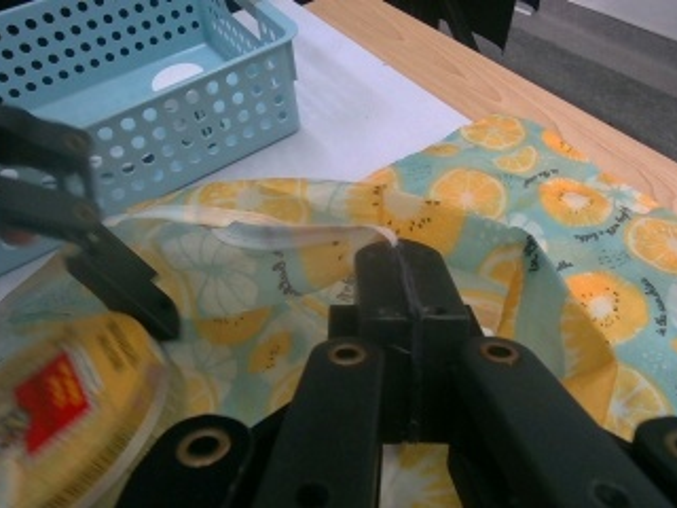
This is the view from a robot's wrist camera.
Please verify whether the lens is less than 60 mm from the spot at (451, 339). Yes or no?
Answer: No
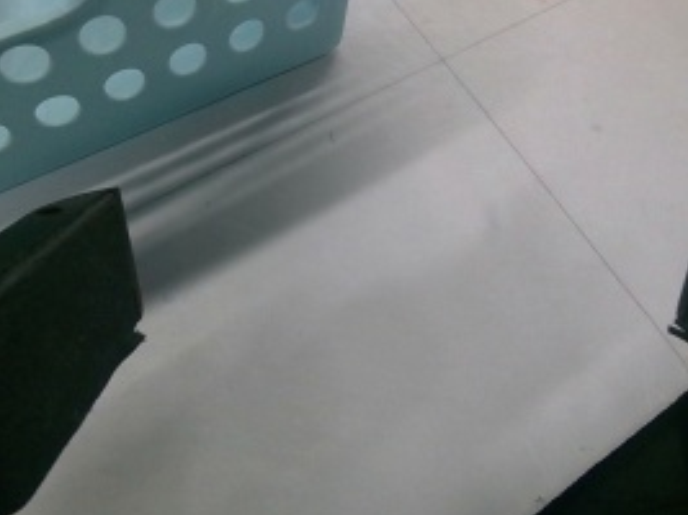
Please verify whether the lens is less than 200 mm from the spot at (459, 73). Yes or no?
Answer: Yes
